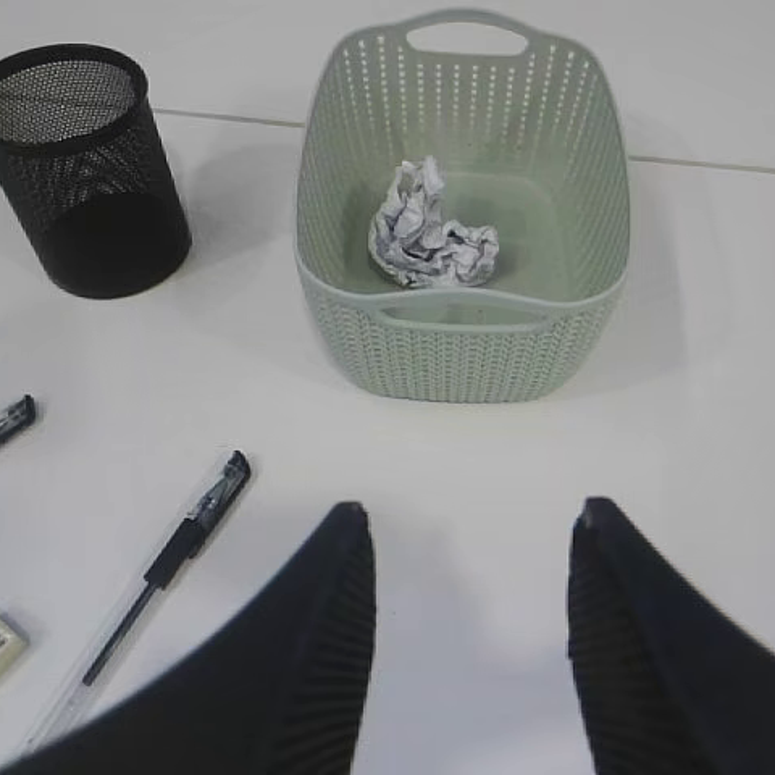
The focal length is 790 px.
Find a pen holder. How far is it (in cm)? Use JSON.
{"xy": [58, 117], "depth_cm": 42.6}
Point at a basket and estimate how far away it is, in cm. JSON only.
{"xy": [522, 128], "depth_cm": 48.8}
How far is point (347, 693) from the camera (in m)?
0.097
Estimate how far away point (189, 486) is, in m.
0.370
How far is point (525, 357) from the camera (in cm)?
35.3
